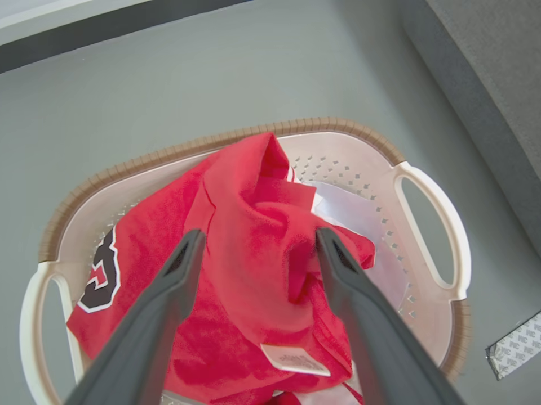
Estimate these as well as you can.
Question: Locate the black numeral with one point.
Answer: (x=102, y=276)

Question: Find the small white label. Give the pixel, then the depth in millimetres.
Answer: (x=295, y=358), 143 mm

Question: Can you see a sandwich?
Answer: nope

